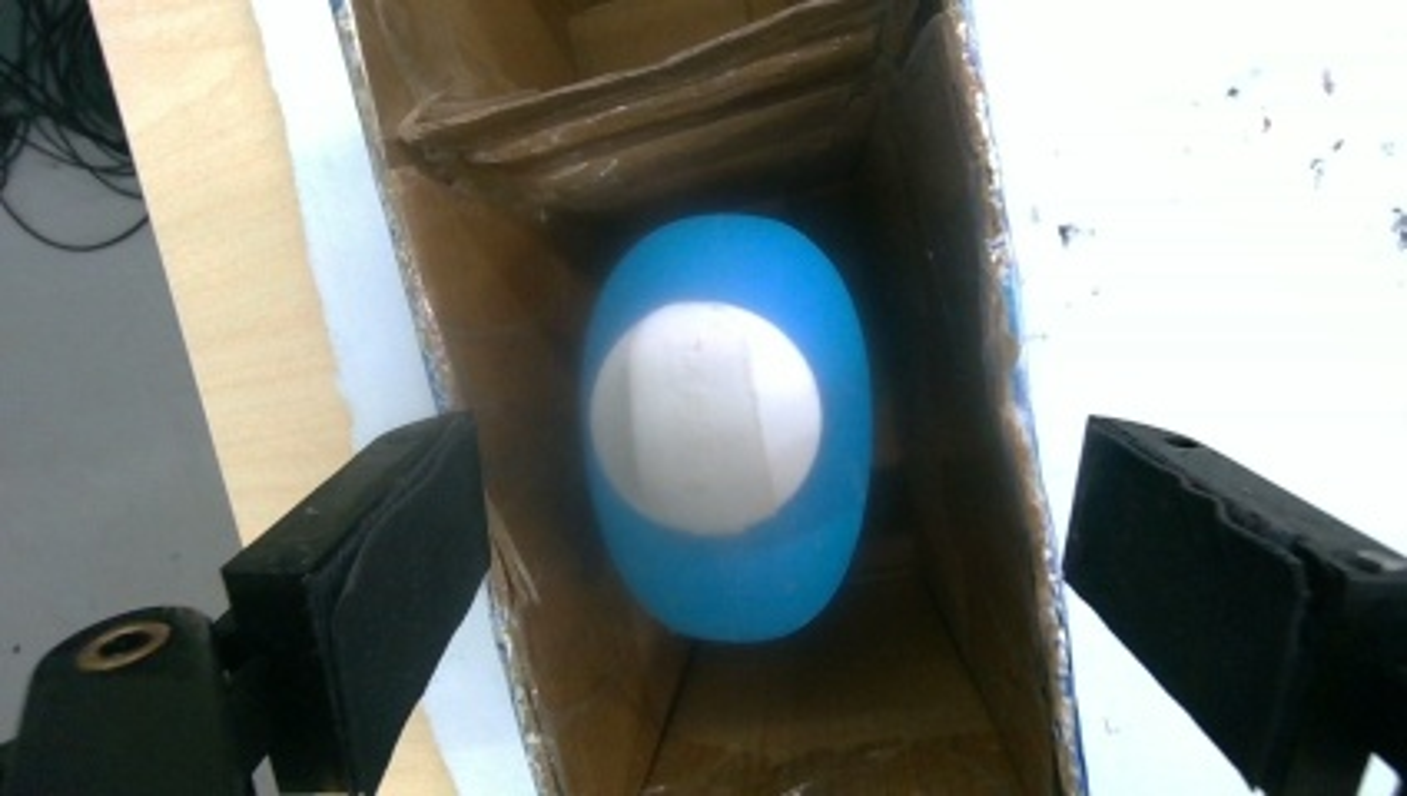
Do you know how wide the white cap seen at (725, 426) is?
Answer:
1.2 in
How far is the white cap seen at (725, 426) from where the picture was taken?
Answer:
3.6 in
